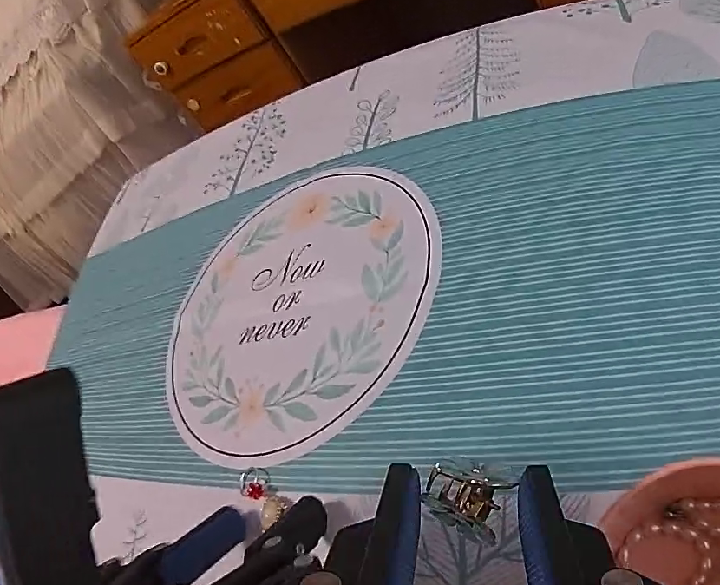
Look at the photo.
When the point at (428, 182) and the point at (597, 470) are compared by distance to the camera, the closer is the point at (597, 470).
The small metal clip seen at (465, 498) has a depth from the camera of 19cm.
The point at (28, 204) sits 146cm from the camera.
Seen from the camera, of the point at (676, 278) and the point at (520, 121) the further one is the point at (520, 121).
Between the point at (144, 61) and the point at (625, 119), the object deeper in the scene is the point at (144, 61).
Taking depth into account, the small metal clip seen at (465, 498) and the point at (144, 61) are 120cm apart.
